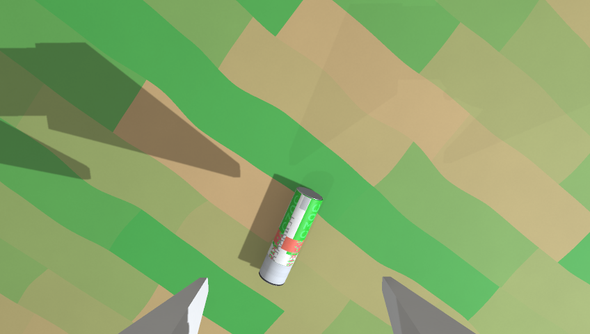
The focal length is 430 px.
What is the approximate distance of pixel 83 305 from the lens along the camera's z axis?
233 millimetres

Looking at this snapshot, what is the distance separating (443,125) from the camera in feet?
0.693

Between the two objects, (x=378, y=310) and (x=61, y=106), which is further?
(x=378, y=310)

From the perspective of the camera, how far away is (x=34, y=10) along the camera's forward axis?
7.70 inches

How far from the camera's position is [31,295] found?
9.10 inches

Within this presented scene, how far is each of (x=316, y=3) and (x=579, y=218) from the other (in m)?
0.174

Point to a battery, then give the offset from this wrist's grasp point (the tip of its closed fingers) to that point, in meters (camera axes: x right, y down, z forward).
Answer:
[290, 236], offset (-0.002, -0.012, 0.041)

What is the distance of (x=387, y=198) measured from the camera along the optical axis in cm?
22.0

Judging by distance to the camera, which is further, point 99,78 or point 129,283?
point 129,283

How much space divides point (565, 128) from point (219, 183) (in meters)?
0.174

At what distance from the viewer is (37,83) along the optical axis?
0.204 metres

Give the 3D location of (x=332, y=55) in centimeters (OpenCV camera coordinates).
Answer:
(1.8, -5.3, 20.2)

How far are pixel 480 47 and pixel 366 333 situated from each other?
161mm

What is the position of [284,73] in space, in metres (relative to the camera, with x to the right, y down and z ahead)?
(-0.005, -0.044, 0.204)

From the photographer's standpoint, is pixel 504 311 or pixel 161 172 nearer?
pixel 161 172

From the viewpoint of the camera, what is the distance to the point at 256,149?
0.698ft

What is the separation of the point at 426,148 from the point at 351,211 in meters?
0.049

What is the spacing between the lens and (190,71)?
203 millimetres
